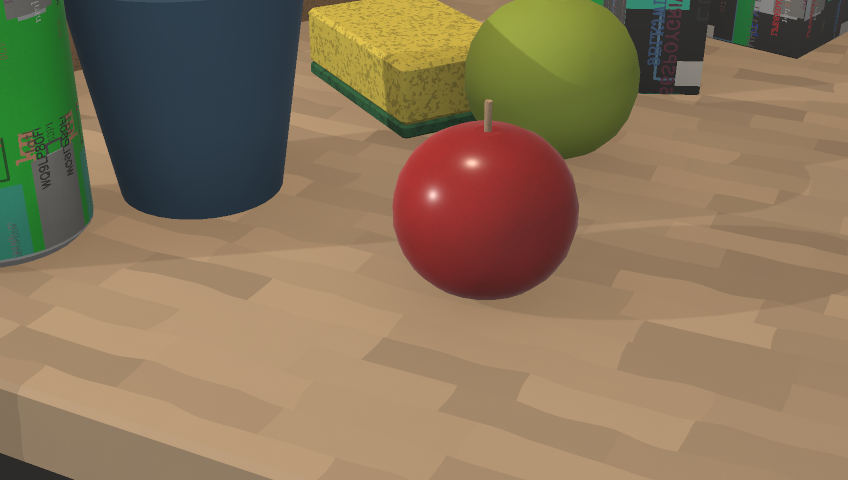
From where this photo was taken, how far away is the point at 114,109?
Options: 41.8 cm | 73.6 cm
41.8 cm

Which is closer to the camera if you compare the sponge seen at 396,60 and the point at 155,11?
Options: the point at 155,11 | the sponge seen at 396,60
the point at 155,11

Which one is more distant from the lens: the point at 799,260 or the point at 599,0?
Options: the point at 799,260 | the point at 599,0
the point at 599,0

